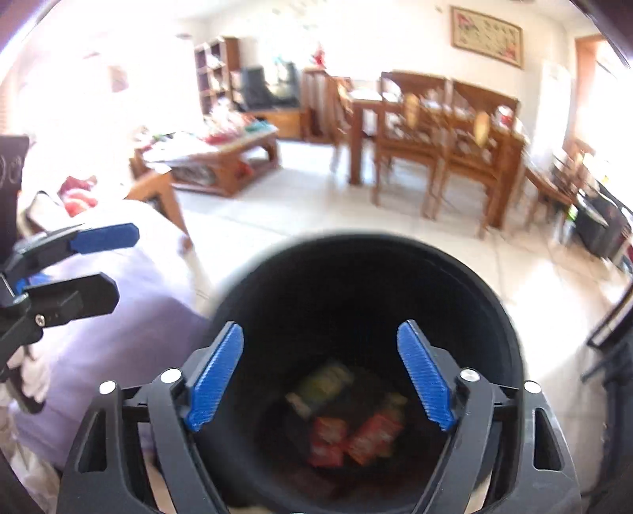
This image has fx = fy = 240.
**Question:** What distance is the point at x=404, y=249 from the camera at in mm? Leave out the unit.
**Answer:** 247

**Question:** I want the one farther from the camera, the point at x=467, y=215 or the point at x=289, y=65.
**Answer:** point at x=289, y=65

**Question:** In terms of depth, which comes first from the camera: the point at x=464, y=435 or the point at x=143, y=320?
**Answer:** point at x=464, y=435

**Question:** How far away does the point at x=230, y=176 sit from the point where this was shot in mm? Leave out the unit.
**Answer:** 1779

